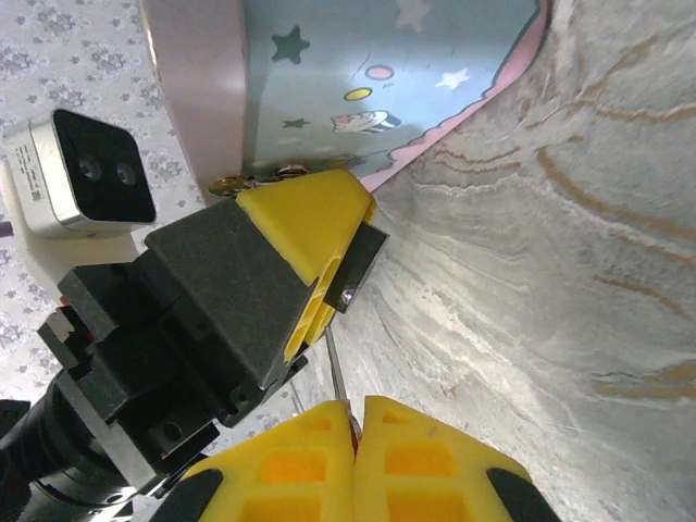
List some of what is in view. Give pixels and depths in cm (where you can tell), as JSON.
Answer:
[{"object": "marble table", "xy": [566, 273], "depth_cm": 8.9}, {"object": "pale blue cartoon tin", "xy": [381, 76], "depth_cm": 8.6}, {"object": "thin silver key", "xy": [335, 371]}, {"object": "padlock", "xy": [369, 253], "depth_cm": 14.4}]

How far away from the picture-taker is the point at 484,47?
0.084 m

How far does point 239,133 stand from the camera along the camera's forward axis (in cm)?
9.9

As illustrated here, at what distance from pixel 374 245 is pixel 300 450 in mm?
83

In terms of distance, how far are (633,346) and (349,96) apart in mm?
74

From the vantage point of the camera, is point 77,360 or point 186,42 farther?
point 77,360

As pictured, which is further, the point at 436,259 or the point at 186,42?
the point at 436,259

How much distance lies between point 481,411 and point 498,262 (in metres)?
0.049

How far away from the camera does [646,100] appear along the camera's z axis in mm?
67

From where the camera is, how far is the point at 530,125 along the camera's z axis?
93mm

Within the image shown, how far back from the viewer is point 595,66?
75mm

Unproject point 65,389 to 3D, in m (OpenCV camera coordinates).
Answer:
(-0.079, 0.036, 0.117)

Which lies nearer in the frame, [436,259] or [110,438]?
[110,438]

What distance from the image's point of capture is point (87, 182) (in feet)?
0.475

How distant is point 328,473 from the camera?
63 mm

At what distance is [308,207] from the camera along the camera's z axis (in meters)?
0.124

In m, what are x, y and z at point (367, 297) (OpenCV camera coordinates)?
(0.010, 0.020, 0.233)

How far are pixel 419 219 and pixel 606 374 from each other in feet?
0.282
